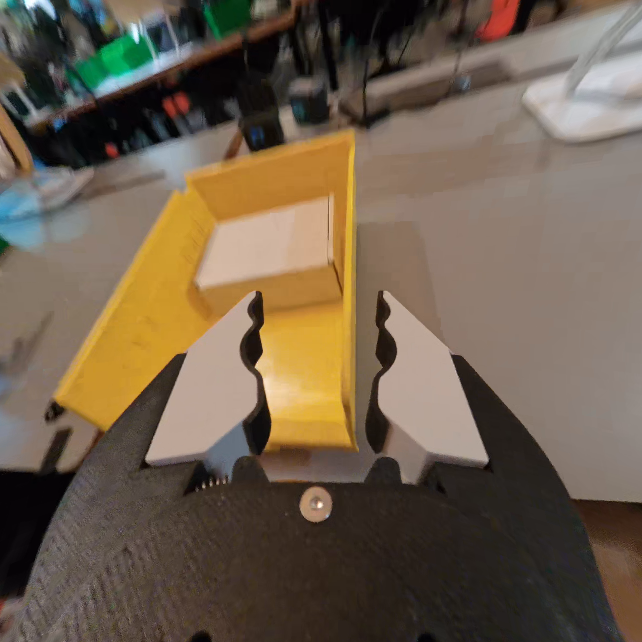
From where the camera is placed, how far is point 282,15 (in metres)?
1.245

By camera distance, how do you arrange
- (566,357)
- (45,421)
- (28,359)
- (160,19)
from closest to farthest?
1. (566,357)
2. (45,421)
3. (28,359)
4. (160,19)

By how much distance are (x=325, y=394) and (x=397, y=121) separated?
0.500 m

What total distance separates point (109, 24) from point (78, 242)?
2378mm

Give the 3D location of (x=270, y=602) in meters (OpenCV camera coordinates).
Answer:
(-0.007, 0.041, 0.039)

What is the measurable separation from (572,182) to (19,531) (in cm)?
90.5

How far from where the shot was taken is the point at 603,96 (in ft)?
1.167

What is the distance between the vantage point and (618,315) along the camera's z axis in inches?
8.69

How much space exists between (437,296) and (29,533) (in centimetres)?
70.5

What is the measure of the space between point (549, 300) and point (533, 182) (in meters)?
0.173

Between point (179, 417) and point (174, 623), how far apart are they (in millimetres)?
40

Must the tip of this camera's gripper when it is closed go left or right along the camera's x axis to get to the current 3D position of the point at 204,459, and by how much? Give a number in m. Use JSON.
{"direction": "left", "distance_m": 0.027}

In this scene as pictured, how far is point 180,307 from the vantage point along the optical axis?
0.959 feet

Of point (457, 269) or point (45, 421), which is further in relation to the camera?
point (45, 421)

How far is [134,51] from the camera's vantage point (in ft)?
4.862

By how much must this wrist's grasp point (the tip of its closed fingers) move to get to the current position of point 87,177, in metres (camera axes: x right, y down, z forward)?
(-0.640, -0.380, 0.586)

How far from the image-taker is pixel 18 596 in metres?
0.409

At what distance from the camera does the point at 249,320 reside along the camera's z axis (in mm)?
108

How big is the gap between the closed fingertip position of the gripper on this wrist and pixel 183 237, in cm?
23.9

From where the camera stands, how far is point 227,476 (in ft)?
0.222

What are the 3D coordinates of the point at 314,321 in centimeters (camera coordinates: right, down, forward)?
(-0.7, 0.1, 29.2)

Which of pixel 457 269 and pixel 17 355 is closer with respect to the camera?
pixel 457 269

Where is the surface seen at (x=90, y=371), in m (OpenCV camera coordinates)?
(-0.176, 0.039, 0.206)

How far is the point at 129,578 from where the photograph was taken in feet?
0.136

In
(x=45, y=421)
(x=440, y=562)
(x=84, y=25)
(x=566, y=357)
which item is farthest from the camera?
(x=84, y=25)

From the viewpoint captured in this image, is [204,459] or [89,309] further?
[89,309]

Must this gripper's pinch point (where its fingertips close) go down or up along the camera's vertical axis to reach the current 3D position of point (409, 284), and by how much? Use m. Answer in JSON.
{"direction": "up", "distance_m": 0.025}
